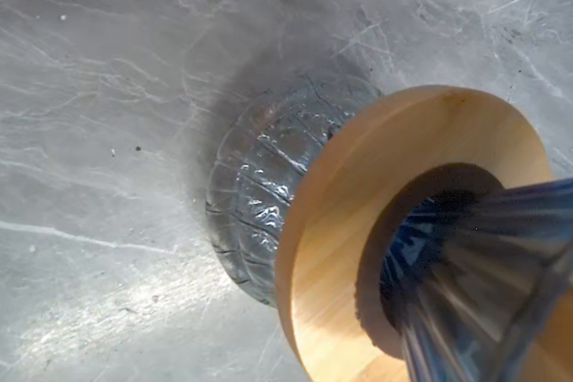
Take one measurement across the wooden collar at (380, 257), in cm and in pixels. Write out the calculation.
Physical size ≈ 8.9 cm
Edges: (310, 379), (477, 90)
Apparent size = sqrt((477 - 310)^2 + (379 - 90)^2) = 334 px
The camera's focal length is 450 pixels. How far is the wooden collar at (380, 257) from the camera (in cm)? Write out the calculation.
Depth = focal length * physical size / apparent size = 450 * 8.9 / 334 = 12.0 cm
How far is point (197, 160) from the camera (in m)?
0.207
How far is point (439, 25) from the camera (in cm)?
24.8
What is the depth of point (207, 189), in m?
0.211
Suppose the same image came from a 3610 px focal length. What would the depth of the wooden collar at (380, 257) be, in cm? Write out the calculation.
Depth = focal length * physical size / apparent size = 3610 * 8.9 / 334 = 96.2 cm
